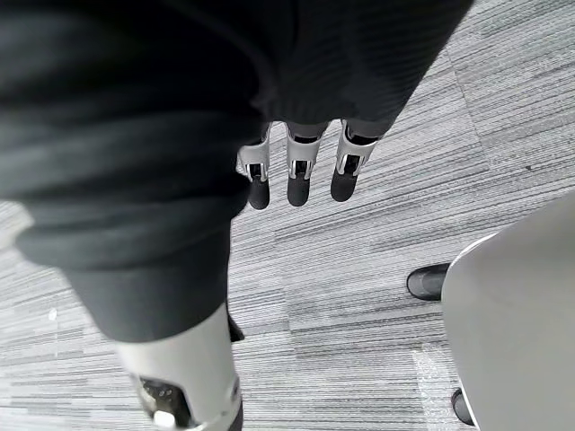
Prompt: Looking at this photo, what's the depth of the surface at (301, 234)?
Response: The camera is 63.3 cm from the surface at (301, 234).

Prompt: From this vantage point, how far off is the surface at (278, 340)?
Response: 63.9 cm or so.

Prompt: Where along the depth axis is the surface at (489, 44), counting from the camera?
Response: 50.3 cm.

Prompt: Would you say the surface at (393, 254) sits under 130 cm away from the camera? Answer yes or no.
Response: Yes.

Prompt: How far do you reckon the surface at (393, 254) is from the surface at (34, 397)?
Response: My estimate is 127.6 cm.

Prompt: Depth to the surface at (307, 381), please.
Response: About 60.4 cm from the camera.

